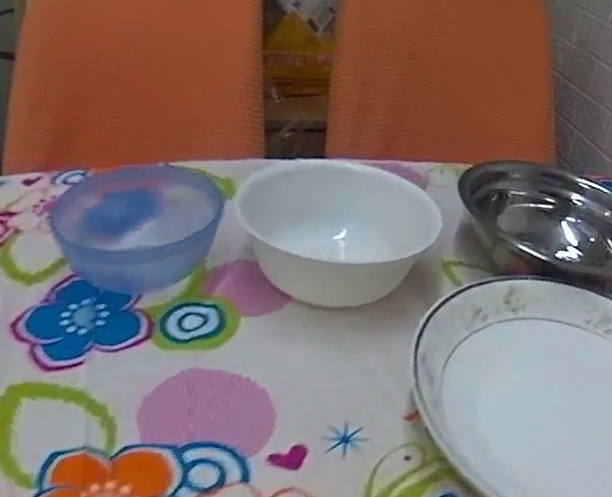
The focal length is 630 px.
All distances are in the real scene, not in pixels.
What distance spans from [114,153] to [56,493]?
0.687 m

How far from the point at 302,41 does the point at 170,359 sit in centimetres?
100.5

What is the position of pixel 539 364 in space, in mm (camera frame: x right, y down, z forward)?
(125, 59, 314)

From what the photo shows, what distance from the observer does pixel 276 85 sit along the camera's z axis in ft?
3.915

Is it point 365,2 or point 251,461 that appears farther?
point 365,2

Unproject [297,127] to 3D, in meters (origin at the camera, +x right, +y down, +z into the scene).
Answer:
(-0.018, -0.223, 1.134)

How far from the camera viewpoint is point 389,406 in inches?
11.28

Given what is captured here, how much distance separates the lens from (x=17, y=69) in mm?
810

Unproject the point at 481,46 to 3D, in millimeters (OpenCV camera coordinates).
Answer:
(263, -325, 916)

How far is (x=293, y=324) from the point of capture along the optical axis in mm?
331

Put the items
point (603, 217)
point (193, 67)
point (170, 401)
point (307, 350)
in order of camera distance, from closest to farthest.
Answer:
1. point (170, 401)
2. point (307, 350)
3. point (603, 217)
4. point (193, 67)

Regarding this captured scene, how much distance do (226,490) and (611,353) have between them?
22.2 centimetres

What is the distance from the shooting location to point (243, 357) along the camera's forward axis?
0.307m

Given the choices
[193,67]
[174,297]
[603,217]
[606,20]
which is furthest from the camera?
[606,20]

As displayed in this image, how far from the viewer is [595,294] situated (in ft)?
1.076

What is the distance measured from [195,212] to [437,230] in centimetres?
14.0

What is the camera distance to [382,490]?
244 millimetres

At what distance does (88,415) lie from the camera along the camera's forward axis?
0.267 m

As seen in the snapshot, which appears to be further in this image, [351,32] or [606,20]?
[606,20]

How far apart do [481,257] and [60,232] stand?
0.262 metres

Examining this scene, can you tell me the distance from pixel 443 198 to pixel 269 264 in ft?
0.645

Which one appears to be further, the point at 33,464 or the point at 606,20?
the point at 606,20

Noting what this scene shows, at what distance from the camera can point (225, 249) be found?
15.25 inches
